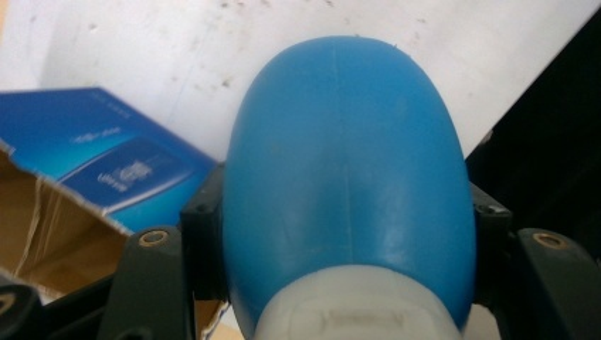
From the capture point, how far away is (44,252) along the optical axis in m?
0.248

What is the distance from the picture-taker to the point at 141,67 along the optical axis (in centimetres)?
33.5

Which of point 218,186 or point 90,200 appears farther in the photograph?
point 90,200

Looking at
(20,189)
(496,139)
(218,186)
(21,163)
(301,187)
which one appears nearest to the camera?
(301,187)

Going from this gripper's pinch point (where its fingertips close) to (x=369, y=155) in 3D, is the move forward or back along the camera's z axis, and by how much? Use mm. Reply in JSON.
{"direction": "back", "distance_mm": 44}

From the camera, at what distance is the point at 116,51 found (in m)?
0.332

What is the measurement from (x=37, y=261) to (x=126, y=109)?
169mm

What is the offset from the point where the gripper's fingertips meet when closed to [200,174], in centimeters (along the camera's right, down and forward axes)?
(-11.2, -0.3, 20.2)

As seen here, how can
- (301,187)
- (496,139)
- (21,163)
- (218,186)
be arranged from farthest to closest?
1. (496,139)
2. (21,163)
3. (218,186)
4. (301,187)

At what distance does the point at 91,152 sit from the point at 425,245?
0.270 metres

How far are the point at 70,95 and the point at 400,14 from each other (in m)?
0.329

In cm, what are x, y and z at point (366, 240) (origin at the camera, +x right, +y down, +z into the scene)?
(1.4, 1.5, 6.4)

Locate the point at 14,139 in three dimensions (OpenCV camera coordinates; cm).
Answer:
(-20.0, -2.2, 21.3)

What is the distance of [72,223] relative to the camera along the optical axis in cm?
26.5

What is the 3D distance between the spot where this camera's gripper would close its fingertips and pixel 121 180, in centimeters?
19.8

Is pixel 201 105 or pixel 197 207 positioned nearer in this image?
pixel 197 207

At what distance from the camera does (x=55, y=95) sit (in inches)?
11.28

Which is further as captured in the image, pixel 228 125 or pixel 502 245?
pixel 228 125

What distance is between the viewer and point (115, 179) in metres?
0.239

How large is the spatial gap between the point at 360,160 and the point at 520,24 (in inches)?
12.27

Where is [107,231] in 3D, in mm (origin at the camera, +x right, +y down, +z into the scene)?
(-196, 62, 309)

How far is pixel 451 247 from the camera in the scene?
68mm

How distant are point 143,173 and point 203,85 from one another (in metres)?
0.121

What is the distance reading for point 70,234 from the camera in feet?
0.888

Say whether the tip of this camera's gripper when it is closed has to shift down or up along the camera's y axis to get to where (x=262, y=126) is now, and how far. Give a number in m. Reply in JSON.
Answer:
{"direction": "up", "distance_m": 0.018}

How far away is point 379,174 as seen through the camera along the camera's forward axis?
6.8 centimetres

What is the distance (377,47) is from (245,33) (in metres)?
0.259
